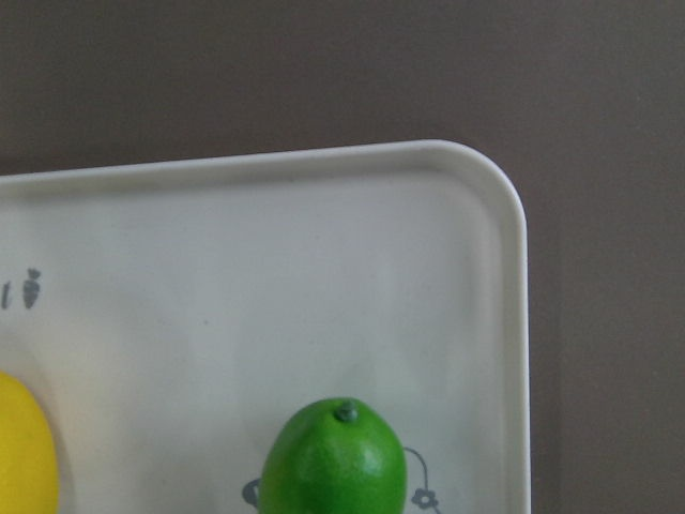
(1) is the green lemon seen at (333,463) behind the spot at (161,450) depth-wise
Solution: No
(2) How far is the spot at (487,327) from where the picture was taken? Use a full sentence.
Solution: The range from the camera to the spot at (487,327) is 193mm.
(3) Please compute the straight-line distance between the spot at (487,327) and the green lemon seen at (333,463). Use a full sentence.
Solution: The distance of the spot at (487,327) from the green lemon seen at (333,463) is about 79mm.
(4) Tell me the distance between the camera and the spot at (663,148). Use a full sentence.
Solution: The estimated depth of the spot at (663,148) from the camera is 180mm.
